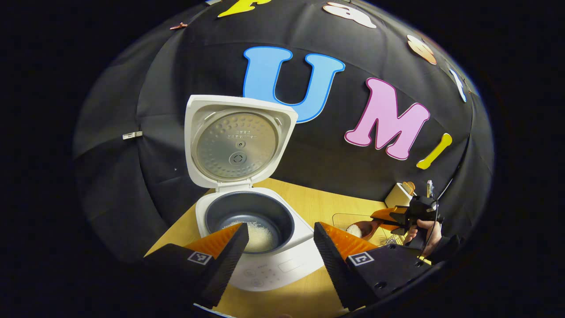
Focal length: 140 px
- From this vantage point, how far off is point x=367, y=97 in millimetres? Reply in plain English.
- The image puts point x=367, y=97 at a depth of 376 millimetres.
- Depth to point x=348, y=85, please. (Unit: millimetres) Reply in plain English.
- Judging by eye, point x=348, y=85 is 367 millimetres from the camera.
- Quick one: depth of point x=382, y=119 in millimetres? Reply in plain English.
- Relative to the camera, point x=382, y=119 sits at a depth of 407 millimetres.
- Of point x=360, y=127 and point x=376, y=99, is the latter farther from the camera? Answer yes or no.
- no
